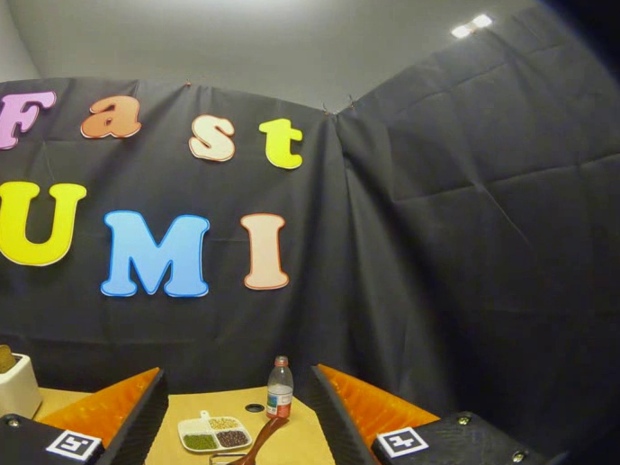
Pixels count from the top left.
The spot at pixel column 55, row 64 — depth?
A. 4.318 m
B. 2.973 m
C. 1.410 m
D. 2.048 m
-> C. 1.410 m
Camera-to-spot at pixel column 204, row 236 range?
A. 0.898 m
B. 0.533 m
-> A. 0.898 m
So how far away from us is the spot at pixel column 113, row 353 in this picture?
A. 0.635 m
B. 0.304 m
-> A. 0.635 m
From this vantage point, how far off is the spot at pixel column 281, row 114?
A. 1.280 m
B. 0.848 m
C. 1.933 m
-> A. 1.280 m
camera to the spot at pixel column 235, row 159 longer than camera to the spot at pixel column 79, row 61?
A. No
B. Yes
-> A. No
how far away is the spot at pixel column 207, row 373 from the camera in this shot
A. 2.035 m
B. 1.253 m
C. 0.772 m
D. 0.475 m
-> C. 0.772 m
